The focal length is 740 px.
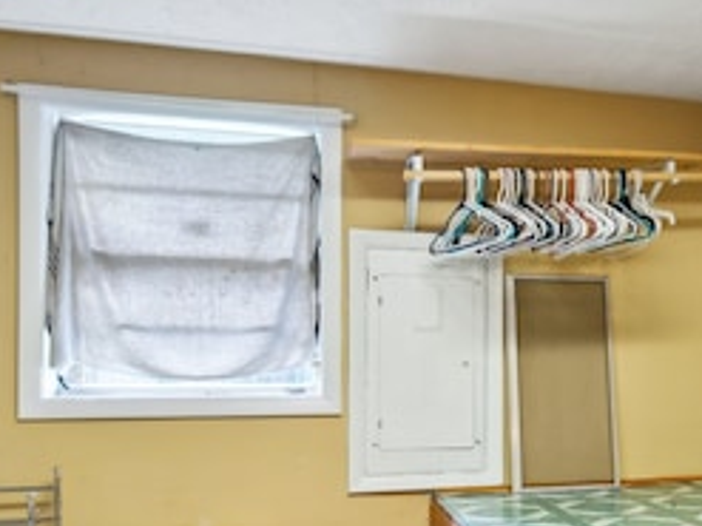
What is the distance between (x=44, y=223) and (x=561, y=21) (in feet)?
5.44

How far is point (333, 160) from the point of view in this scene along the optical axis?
2619 mm

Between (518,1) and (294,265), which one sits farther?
(294,265)

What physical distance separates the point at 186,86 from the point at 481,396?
53.4 inches

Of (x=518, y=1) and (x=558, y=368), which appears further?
(x=558, y=368)

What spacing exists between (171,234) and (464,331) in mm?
981

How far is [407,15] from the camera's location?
2.25 meters

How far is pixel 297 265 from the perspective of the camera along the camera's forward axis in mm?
2623

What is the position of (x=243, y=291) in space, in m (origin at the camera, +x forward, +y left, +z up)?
(2.61, 0.32, -0.11)

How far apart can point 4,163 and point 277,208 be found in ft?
2.52

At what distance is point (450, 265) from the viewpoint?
2.56m

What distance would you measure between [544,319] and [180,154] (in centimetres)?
129

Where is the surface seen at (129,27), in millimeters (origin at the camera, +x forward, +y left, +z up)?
(2525, 588, 656)

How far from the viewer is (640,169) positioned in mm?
2422

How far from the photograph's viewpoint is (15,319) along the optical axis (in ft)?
8.35

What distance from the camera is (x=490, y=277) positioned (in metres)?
2.55

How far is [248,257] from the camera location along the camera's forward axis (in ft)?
8.61

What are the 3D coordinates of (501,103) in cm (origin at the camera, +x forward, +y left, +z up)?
(265, -54, 55)

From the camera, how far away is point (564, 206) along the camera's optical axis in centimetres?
221

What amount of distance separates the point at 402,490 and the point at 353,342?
52cm
